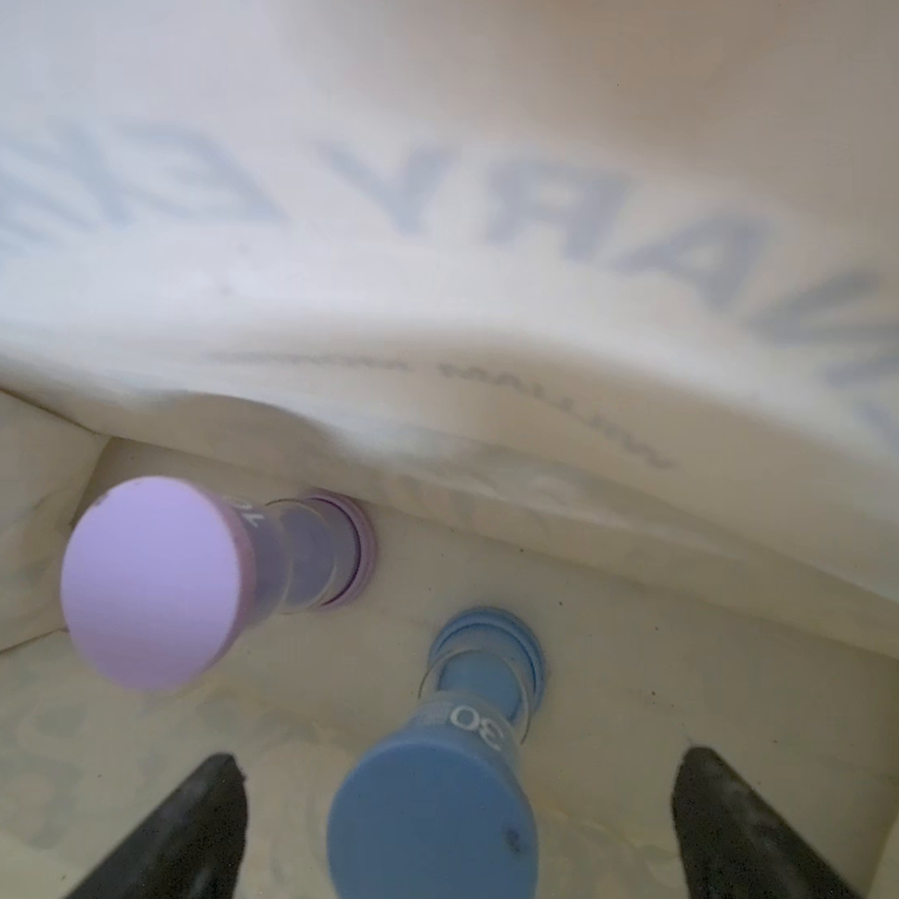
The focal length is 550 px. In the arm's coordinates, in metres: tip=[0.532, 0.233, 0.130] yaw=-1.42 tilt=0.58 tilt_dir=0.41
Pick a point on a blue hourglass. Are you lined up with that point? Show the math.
Blue hourglass: at (435, 837)
Where the gripper would land: (476, 742)
Gap right in the image ~ -0.007 m
Gap up in the image ~ -0.016 m
Image right, in the arm's axes = (cos(yaw), sin(yaw)) = (cos(-1.42), sin(-1.42)) = (0.150, -0.989)
Image up, in the arm's axes = (-sin(yaw), cos(yaw)) = (0.989, 0.150)
Move = gap right * image right + gap up * image up = -0.007 * (0.150, -0.989) + (-0.016) * (0.989, 0.150) = (-0.017, 0.005) m
New position = tip + move = (0.532, 0.233) + (-0.017, 0.005) = (0.515, 0.238) m
Distance to move = sqrt((-0.017)**2 + 0.005**2) = 0.018 m
Lined up (within 0.02 m)? 0.018 < 0.02, so yes
